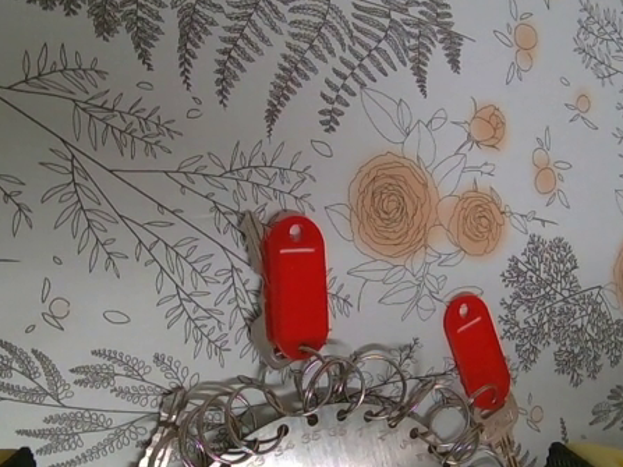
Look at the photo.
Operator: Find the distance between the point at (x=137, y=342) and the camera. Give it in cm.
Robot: 16.4 cm.
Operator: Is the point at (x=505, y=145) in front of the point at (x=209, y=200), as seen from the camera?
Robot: No.
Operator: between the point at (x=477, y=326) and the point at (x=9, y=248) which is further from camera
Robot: The point at (x=477, y=326).
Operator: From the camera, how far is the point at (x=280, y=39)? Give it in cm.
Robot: 18.9 cm.
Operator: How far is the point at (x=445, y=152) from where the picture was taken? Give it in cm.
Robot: 21.9 cm.
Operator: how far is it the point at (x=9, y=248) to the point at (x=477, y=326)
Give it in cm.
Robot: 17.3 cm.
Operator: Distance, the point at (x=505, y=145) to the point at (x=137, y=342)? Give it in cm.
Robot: 16.7 cm.
